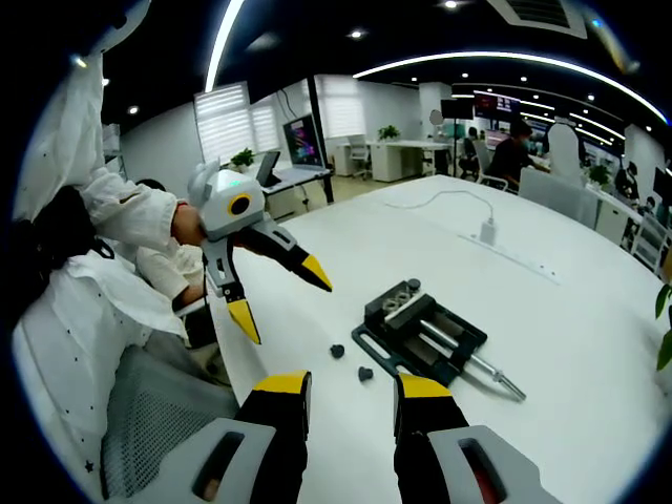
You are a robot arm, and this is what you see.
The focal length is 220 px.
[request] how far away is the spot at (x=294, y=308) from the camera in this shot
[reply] 36.7 centimetres
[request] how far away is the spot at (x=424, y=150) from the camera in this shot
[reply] 385.6 centimetres
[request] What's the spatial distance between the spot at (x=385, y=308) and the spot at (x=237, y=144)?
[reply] 473.4 centimetres
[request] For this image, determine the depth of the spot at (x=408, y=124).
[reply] 537.8 centimetres
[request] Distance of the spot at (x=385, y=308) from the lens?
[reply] 28.2 centimetres
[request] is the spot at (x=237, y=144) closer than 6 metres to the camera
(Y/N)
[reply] Y
